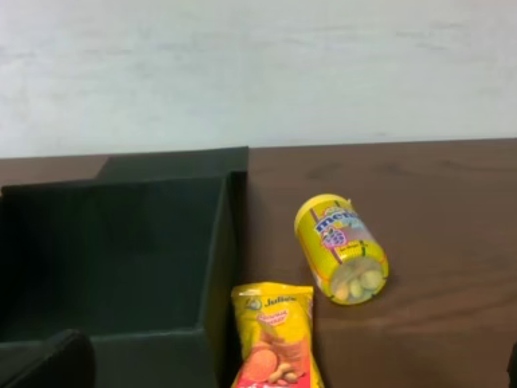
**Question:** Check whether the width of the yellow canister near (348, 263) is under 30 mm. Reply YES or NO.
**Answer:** NO.

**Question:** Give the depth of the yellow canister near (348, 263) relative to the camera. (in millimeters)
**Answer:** Roughly 313 mm.

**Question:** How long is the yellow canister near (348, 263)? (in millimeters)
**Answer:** Roughly 94 mm.

